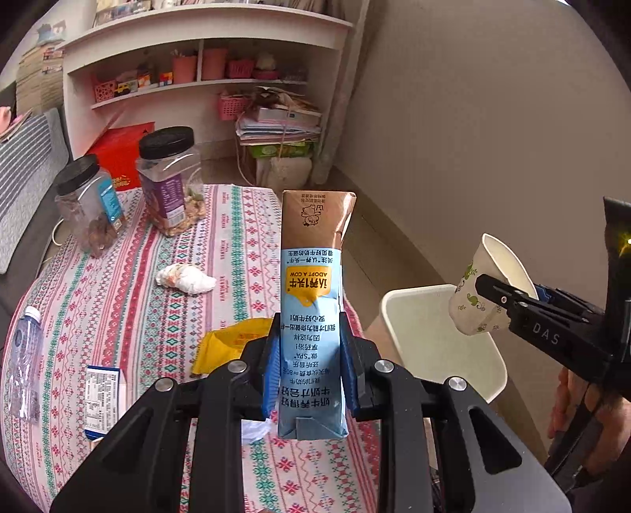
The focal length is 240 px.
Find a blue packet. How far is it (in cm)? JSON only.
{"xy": [312, 408], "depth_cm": 9.2}
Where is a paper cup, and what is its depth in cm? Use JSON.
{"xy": [474, 314], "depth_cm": 18.8}
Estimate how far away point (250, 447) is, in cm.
19.3
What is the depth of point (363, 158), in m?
0.908
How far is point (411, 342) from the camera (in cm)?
49.2
